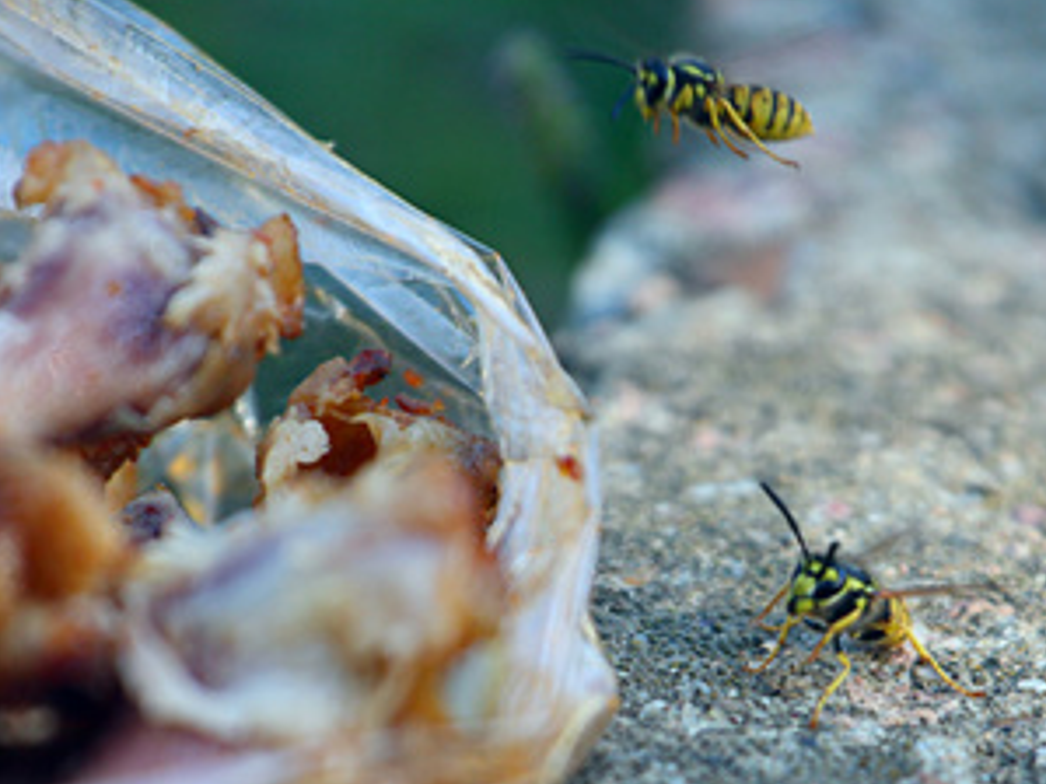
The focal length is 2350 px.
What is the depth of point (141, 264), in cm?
14.0
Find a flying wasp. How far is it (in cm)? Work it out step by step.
Pixel: (711, 103)
Opposite edges: (571, 54), (809, 134)
Size in pixels = sqrt((809 - 571)^2 + (134 - 54)^2) = 251 px
Actual size ≈ 2.0 cm
Distance = focal length * actual size / size in pixels = 2350 * 2.0 / 251 = 18.7 cm
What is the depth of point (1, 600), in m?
0.122
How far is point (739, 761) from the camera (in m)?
0.143
